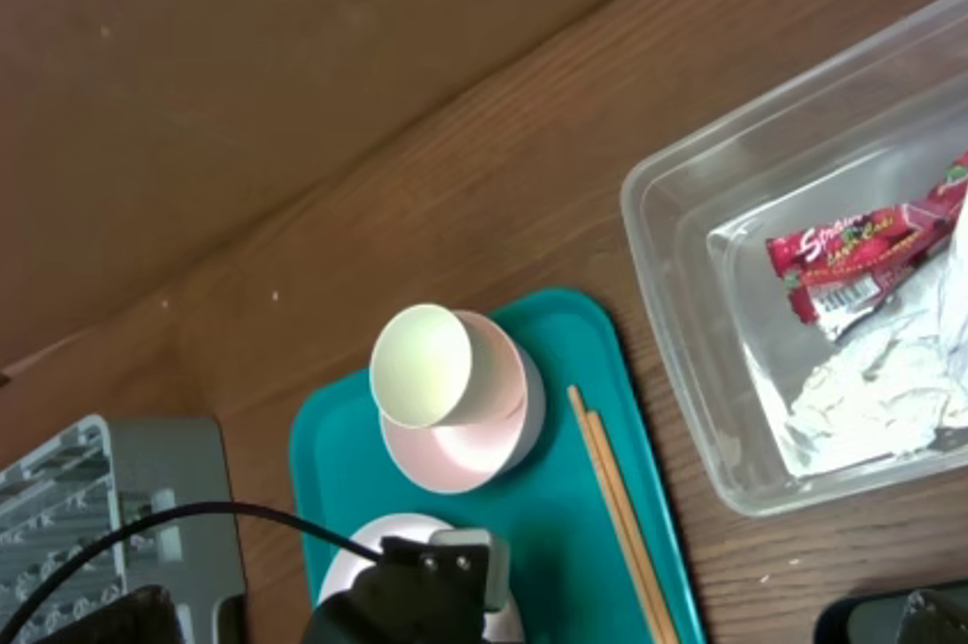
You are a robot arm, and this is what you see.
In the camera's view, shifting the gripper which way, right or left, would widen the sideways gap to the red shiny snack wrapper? Left
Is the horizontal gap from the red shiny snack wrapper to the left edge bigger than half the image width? Yes
